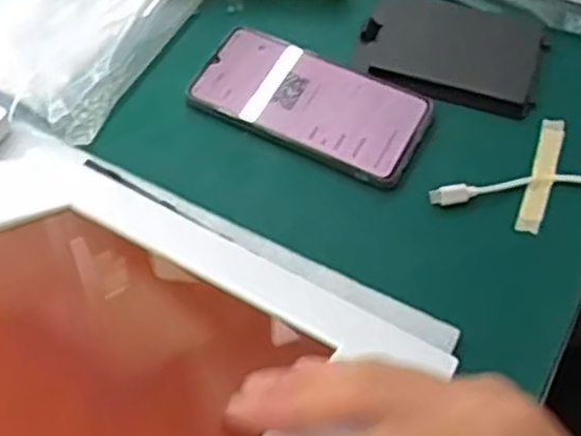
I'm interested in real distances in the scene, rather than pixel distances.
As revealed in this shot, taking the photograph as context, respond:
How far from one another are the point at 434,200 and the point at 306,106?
101mm

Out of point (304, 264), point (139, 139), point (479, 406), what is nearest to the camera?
point (479, 406)

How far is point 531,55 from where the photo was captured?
0.514 m

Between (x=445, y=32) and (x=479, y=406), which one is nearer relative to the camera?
(x=479, y=406)

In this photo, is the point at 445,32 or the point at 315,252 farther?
the point at 445,32

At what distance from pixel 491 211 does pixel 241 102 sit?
0.169 metres

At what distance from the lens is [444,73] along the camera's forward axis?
0.512 m

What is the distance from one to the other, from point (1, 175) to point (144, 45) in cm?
13.3

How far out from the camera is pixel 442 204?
18.15 inches

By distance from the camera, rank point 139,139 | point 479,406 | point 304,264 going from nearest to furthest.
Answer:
point 479,406
point 304,264
point 139,139

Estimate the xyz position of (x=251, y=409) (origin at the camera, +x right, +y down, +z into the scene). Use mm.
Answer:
(-14, 65, 266)

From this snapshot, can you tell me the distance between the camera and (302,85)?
0.497 m

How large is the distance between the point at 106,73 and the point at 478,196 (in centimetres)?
24.8

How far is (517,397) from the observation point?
26.3 centimetres

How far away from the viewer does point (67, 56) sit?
50.2 centimetres

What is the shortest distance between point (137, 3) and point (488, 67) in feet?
0.790

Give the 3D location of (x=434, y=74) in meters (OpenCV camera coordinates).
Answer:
(0.096, -0.097, 0.513)

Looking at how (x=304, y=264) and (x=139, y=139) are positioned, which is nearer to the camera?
(x=304, y=264)

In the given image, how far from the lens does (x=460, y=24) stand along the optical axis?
521mm

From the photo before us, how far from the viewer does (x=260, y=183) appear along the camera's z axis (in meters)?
0.475

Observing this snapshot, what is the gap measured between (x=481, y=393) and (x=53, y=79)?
1.159ft

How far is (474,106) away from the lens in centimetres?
49.8

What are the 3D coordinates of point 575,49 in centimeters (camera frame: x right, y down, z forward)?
(19.0, -11.3, 51.5)
